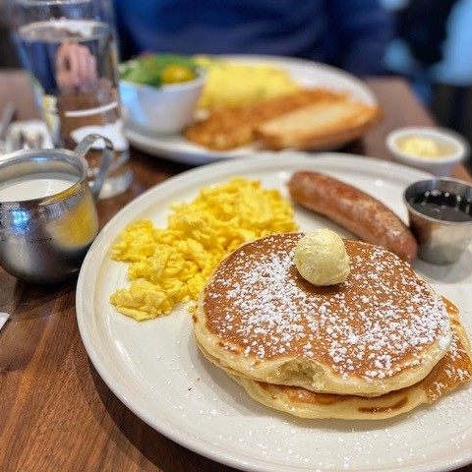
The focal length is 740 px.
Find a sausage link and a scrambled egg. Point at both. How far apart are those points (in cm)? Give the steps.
Sausage link: pixel (353, 211), depth: about 48.0 cm
Scrambled egg: pixel (194, 244), depth: about 46.1 cm
Gap across the image: about 10.3 cm
Depth gap = 48.0 - 46.1 = 1.9 cm
Straight-line distance = sqrt(gap across the image^2 + depth gap^2) = sqrt(10.3^2 + 1.9^2) = 10.5 cm
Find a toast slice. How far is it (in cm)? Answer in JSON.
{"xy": [318, 126], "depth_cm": 58.8}
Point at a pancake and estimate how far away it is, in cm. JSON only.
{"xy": [370, 406], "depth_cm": 37.7}
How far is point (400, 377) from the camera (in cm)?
37.6
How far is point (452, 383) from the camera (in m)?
0.39
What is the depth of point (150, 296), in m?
0.43
